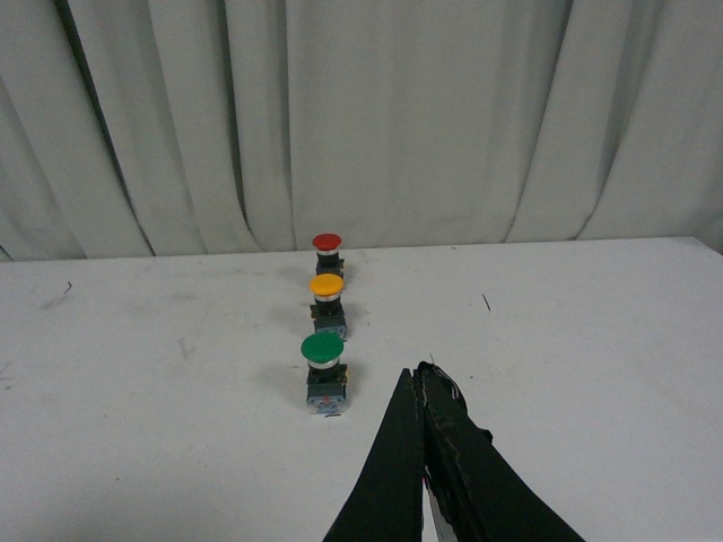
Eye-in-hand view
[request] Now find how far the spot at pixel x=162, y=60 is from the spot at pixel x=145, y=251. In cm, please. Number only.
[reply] 30.3
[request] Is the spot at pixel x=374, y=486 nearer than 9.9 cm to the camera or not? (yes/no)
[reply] yes
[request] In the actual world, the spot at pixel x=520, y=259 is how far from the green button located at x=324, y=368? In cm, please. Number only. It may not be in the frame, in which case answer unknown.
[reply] 40.9
